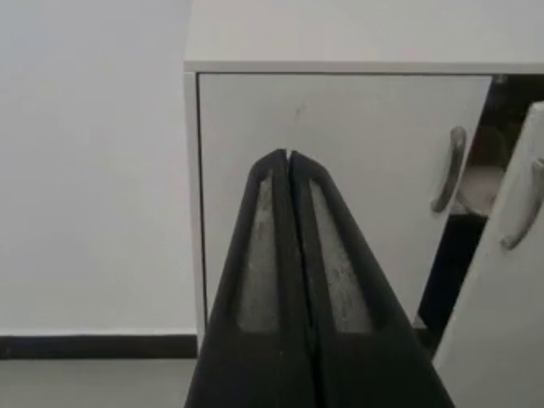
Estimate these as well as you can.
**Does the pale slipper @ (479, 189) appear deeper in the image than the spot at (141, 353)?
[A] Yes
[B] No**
B

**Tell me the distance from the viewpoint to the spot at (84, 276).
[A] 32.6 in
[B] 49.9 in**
A

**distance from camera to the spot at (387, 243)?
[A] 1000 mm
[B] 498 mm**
B

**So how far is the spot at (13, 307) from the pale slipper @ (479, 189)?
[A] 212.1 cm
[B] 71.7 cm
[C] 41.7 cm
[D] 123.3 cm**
B

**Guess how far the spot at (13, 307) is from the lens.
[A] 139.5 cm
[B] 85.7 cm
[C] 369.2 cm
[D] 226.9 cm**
B

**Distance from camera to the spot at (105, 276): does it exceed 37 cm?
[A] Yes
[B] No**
A

